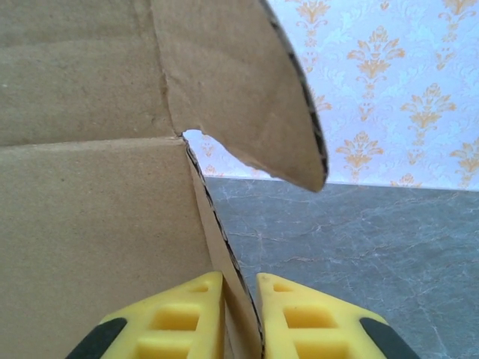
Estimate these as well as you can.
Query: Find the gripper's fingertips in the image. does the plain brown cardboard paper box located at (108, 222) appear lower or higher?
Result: Higher
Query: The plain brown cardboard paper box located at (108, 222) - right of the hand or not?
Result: No
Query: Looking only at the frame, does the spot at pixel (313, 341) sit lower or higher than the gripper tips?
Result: Lower
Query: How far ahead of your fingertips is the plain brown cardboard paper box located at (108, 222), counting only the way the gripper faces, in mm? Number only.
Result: 10
